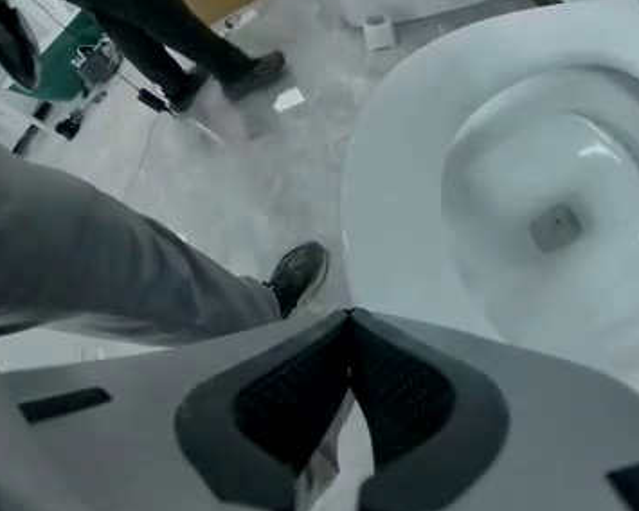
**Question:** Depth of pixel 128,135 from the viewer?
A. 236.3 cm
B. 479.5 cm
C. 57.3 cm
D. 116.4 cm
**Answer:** D

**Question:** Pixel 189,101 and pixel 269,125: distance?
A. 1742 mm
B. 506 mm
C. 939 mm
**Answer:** B

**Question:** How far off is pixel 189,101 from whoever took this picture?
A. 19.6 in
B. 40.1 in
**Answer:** B

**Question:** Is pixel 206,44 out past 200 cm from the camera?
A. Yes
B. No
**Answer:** B

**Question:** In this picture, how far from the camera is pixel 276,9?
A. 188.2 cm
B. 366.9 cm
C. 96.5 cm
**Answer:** C

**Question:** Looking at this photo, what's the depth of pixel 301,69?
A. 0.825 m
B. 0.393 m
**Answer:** A

